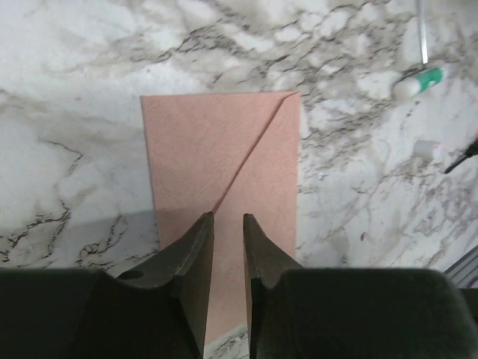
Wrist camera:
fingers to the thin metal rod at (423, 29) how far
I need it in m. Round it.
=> Something like 0.30 m.
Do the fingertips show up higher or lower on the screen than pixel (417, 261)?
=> In the 2D image, the fingertips appear higher than pixel (417, 261).
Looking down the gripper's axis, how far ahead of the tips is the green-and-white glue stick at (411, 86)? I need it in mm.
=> That'd be 160 mm.
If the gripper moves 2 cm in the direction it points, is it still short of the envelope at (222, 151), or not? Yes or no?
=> yes
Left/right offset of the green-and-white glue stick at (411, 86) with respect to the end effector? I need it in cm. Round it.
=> 16 cm to the right to line up with the green-and-white glue stick at (411, 86).
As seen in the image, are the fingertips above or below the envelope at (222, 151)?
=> The fingertips appear below the envelope at (222, 151) in the image.
